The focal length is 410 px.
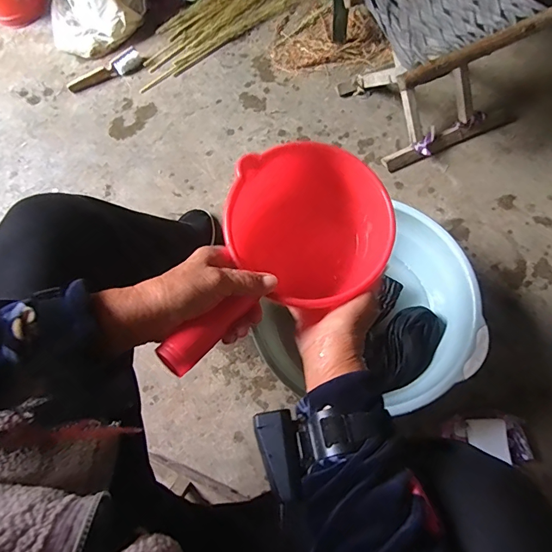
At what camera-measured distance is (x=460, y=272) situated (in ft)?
2.249

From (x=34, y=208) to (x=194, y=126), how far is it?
2.184 ft

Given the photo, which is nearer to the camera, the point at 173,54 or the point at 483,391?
the point at 483,391

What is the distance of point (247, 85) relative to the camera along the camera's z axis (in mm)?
1066

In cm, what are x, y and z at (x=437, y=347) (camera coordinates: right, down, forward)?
(28.5, 12.6, 72.9)

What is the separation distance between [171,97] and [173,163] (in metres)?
0.223

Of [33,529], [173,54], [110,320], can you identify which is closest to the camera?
[33,529]

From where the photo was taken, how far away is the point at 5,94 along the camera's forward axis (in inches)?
45.88

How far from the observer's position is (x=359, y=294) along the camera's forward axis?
394 mm

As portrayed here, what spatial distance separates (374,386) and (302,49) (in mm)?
1057

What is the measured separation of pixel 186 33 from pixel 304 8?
14.02 inches

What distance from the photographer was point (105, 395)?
0.476 m

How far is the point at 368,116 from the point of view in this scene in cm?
100.9

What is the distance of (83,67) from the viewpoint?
3.759 feet

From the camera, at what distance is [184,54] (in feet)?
3.720

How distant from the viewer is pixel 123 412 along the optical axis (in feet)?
1.614

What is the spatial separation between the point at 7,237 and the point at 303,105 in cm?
81.1

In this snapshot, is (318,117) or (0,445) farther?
(318,117)

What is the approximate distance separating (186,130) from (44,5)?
77.5 centimetres

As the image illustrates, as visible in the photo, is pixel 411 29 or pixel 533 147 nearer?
pixel 411 29

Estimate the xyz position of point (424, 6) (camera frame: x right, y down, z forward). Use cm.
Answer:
(28.9, -52.6, 79.0)

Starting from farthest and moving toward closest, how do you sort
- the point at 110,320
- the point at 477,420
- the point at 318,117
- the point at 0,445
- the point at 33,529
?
the point at 318,117
the point at 477,420
the point at 0,445
the point at 110,320
the point at 33,529

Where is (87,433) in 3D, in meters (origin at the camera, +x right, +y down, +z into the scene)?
(-0.179, 0.149, 0.383)
